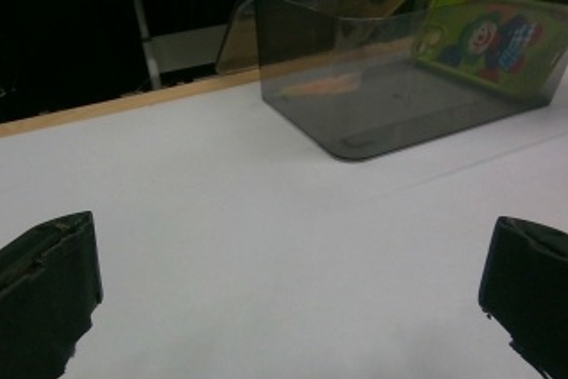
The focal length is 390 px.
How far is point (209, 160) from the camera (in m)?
0.31
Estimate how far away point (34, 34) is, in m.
1.52
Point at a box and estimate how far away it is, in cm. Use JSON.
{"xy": [392, 72], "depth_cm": 25.4}
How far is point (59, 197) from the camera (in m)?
0.28
